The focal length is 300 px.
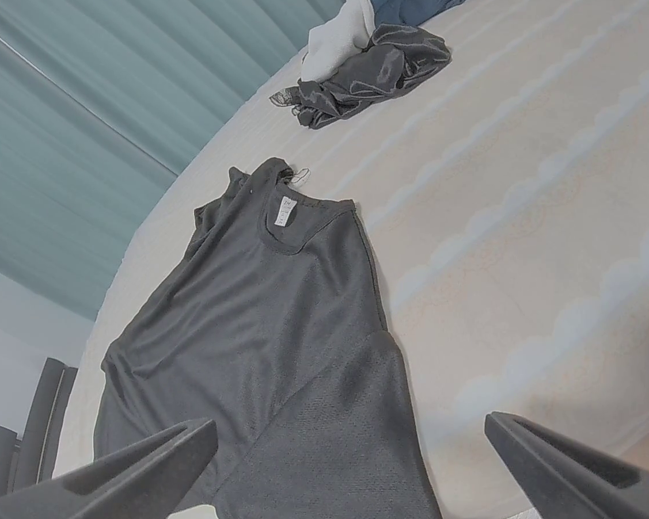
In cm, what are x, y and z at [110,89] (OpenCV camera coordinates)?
(-114.5, -90.8, 127.6)

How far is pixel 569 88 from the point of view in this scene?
6.29 inches

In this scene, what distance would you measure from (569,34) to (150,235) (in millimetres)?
1236

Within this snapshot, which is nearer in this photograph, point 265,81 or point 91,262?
point 265,81

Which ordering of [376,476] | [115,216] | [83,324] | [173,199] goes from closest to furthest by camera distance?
[376,476] → [173,199] → [115,216] → [83,324]

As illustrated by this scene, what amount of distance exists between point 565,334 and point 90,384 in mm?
968

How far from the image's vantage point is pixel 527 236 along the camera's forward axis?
138mm

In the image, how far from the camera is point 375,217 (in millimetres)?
232

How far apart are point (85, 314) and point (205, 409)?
9.241 ft

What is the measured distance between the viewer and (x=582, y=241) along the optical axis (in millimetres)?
115

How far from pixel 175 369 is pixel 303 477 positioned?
0.243 meters

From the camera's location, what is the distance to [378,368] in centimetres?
15.5

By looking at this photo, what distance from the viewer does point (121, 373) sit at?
1.505 feet

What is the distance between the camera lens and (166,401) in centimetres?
29.9

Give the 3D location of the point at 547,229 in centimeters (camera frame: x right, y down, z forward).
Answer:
(11.6, -1.7, 13.1)

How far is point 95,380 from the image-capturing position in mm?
623

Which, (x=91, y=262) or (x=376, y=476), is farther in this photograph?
(x=91, y=262)

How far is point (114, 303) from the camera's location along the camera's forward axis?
90.7 centimetres

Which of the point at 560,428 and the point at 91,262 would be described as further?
the point at 91,262

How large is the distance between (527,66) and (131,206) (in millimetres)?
2088

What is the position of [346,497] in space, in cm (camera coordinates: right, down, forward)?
(1.0, 12.1, 12.5)

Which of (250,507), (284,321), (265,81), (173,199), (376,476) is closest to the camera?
(376,476)

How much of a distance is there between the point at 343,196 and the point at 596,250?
21.0cm
